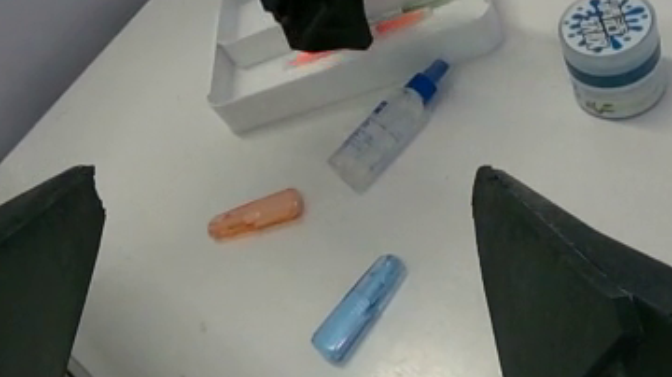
Input: Depth to the bottle at column 398, row 118, please. Measure in centimetres. Tell me briefly.
Output: About 58.8 cm.
Input: Any idea how wide the bottle at column 398, row 118 is, in centimetres? Tell me briefly.
Output: Somewhere near 3.9 cm.
Input: Give the true size of the bottle at column 398, row 118 along its longest axis. Measure in centimetres. Tell me briefly.
Output: About 12.6 cm.
Input: distance the bottle at column 398, row 118 and the blue cap at column 422, row 84
Measure in centimetres. Tell me briefly.
Output: Around 3.5 cm.
